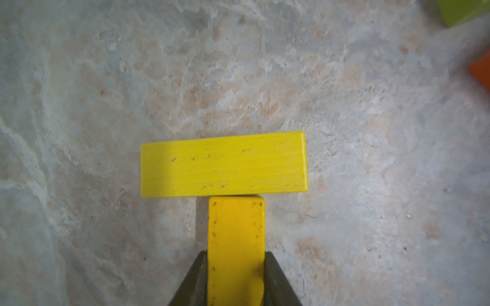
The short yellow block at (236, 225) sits 1 in from the gripper's fingertips.
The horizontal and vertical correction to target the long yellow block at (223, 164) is 0 in to the left and 2 in up.
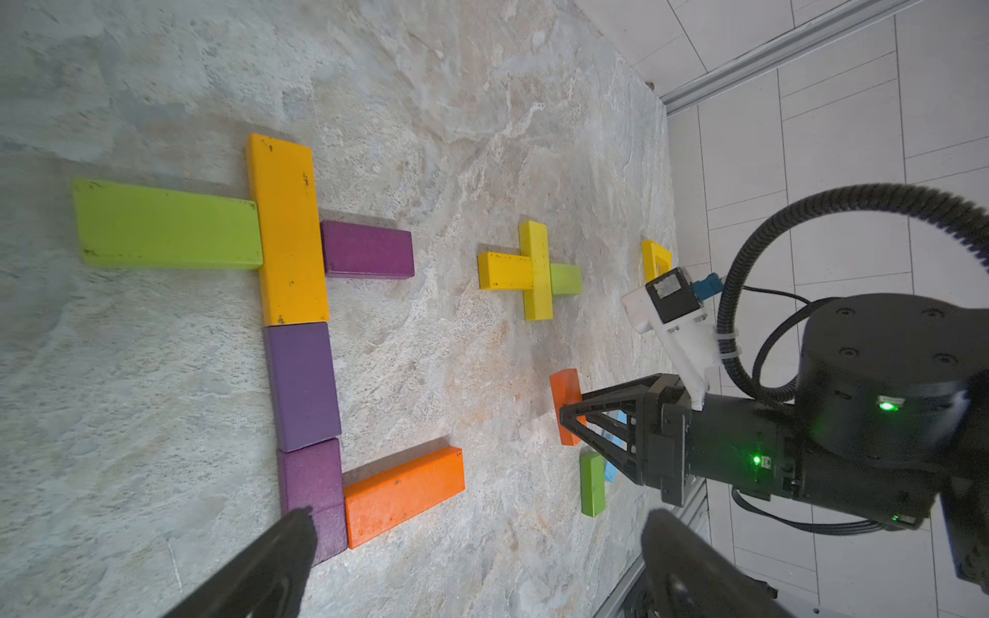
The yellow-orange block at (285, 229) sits 6 in from the gripper's fingertips.
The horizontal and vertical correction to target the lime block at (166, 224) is 5 in to the left and 2 in up.
